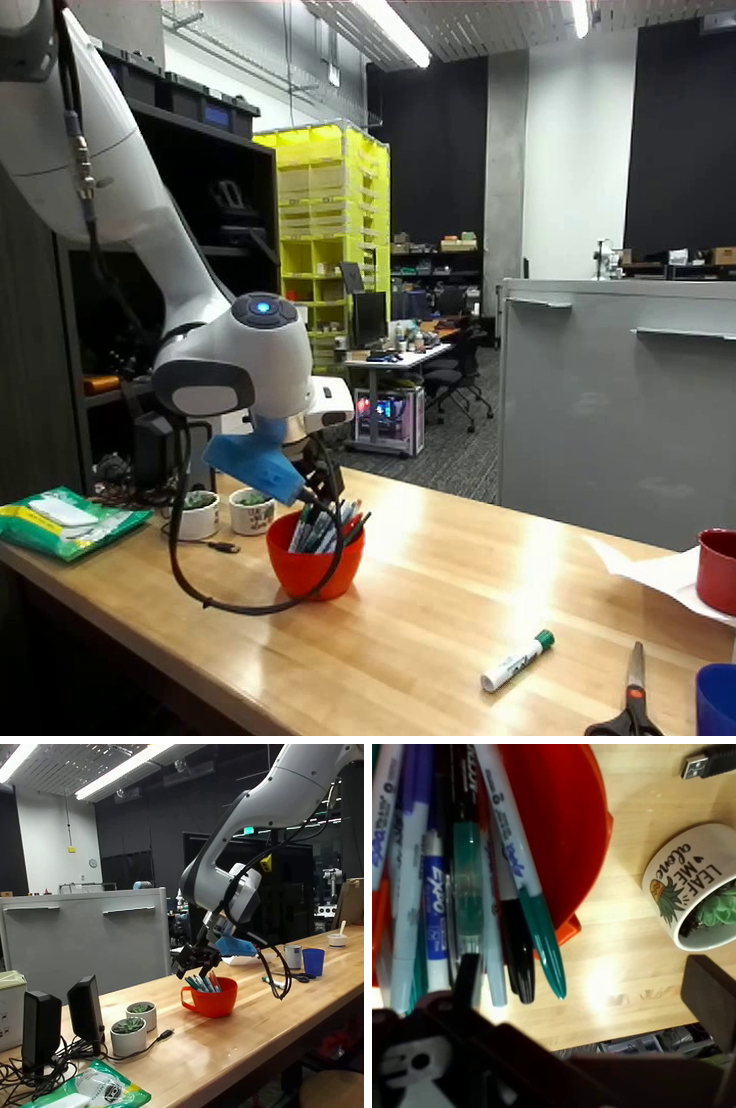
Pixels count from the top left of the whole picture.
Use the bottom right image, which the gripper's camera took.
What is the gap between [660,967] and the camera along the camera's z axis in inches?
16.62

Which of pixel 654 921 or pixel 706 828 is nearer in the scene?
pixel 706 828

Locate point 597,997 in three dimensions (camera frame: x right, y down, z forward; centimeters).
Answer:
(4.9, 8.1, 43.1)

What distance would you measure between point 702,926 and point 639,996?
0.18 metres

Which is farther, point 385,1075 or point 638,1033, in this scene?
point 638,1033

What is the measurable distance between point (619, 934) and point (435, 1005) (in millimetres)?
256

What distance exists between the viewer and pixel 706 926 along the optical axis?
1.000ft

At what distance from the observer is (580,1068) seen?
0.09 m

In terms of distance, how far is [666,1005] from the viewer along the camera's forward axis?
51.0cm

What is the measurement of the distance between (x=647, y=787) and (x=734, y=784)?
6.5 centimetres

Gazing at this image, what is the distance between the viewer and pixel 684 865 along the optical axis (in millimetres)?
256

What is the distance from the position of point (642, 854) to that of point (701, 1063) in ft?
0.66

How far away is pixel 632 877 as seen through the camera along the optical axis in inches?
11.52

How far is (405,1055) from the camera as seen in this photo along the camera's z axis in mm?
104

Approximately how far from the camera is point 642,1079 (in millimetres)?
89

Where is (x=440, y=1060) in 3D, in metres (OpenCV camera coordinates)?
(-0.034, 0.041, 0.109)

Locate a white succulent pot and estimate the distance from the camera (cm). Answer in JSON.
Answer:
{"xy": [676, 860], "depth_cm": 26.2}

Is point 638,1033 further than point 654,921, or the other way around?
point 638,1033
